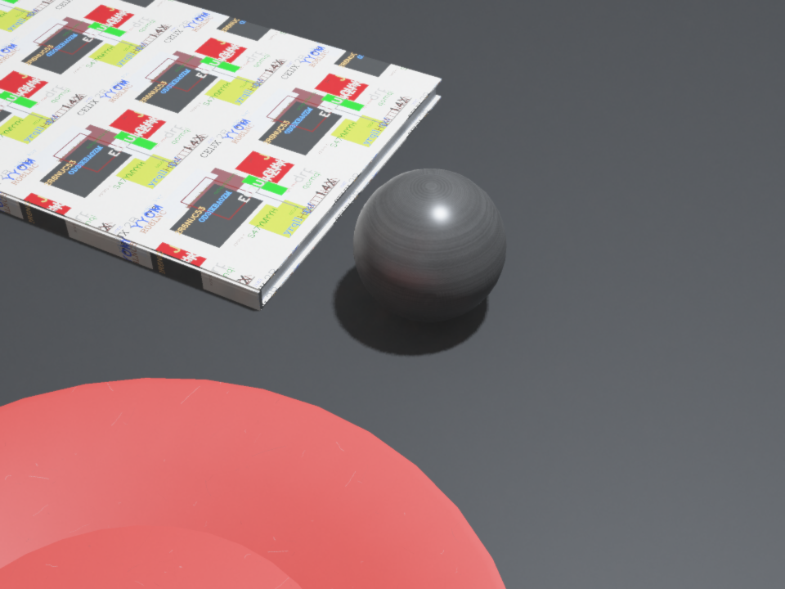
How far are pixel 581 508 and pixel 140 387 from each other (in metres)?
0.15

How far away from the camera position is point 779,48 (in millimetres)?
583

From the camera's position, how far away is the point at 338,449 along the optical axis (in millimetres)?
387

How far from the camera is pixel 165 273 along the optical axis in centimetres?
47.0

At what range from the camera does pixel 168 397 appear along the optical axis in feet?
1.32

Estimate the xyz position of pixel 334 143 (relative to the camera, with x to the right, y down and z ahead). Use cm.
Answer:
(-2.5, -6.5, 51.2)

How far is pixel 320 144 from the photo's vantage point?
512mm

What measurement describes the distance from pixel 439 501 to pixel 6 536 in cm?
13.7

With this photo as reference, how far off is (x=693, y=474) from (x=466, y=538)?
8.9cm

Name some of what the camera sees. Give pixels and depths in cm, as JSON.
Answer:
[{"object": "ball", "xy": [429, 245], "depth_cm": 41.1}]

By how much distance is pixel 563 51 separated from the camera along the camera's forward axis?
582mm

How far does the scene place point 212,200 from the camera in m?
0.48

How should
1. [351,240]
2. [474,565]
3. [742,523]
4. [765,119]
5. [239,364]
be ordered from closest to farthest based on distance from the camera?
[474,565] < [742,523] < [239,364] < [351,240] < [765,119]

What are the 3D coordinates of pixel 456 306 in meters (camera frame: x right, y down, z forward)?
(0.023, 0.004, 0.425)

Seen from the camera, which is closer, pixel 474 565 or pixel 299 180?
pixel 474 565

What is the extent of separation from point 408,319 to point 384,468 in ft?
0.28

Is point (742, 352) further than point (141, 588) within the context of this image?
Yes

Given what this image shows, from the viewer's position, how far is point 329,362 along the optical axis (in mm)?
436
